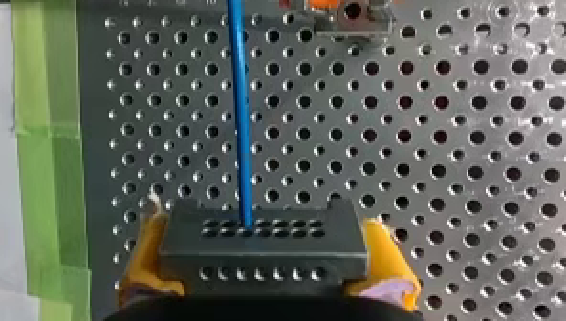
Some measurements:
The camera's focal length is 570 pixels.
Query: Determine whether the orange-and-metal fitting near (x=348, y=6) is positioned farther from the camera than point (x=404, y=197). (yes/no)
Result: no
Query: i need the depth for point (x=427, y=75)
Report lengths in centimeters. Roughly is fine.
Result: around 34 cm
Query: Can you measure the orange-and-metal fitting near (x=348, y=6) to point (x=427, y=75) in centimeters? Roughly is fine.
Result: around 16 cm
